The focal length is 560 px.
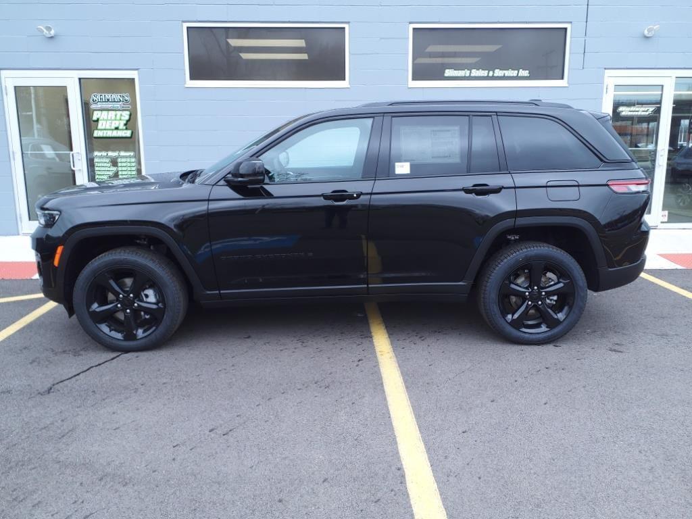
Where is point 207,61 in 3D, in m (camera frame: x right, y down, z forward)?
(-2.01, -2.88, 8.10)

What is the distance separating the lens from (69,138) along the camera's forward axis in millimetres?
8344

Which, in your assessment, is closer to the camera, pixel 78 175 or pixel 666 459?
pixel 666 459

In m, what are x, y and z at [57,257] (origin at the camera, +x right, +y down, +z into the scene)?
(-2.12, -0.01, 4.10)

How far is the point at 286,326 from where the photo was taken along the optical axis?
15.9ft

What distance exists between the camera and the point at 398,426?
3186mm

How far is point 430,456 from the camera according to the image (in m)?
2.90

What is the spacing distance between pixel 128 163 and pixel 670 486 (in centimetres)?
792

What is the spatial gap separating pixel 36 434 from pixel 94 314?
4.04 feet

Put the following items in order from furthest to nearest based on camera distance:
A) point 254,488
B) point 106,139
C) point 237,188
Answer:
1. point 106,139
2. point 237,188
3. point 254,488

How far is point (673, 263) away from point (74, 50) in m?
8.61

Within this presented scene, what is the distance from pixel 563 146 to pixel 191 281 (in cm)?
303

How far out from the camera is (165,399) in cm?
355

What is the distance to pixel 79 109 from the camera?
8.19 m

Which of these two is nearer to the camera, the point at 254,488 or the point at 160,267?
the point at 254,488

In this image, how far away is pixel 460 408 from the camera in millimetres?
3391

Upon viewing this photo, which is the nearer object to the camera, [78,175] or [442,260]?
[442,260]

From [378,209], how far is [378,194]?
4.3 inches

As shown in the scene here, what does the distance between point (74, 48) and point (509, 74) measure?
20.8 feet

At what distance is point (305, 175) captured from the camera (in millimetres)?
4238

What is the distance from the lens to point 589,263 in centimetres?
441

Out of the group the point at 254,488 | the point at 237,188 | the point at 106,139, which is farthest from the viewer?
the point at 106,139

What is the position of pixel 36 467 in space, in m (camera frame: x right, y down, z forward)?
(-1.56, 1.05, 2.83)
